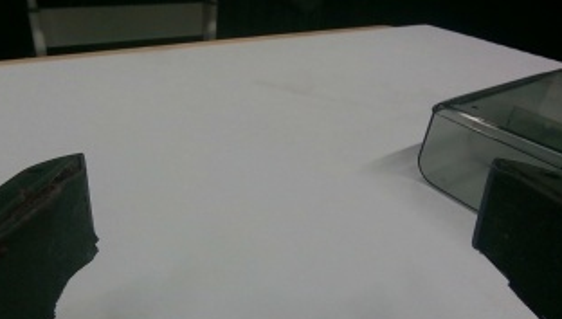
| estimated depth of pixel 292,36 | 536mm |
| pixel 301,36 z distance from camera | 541mm |
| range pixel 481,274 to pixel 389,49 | 404mm |
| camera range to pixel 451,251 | 201mm |
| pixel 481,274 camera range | 190mm |
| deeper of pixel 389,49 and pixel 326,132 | pixel 389,49 |
